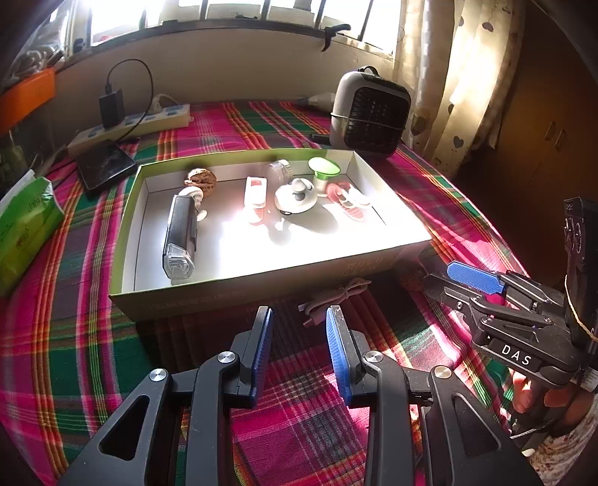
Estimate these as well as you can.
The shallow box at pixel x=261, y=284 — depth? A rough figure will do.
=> 14 centimetres.
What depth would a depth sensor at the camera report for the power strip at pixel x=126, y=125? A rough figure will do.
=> 27 centimetres.
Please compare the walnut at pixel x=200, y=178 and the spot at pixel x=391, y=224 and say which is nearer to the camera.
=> The walnut at pixel x=200, y=178.
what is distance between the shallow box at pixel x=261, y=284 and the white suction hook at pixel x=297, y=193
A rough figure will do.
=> 10 centimetres.
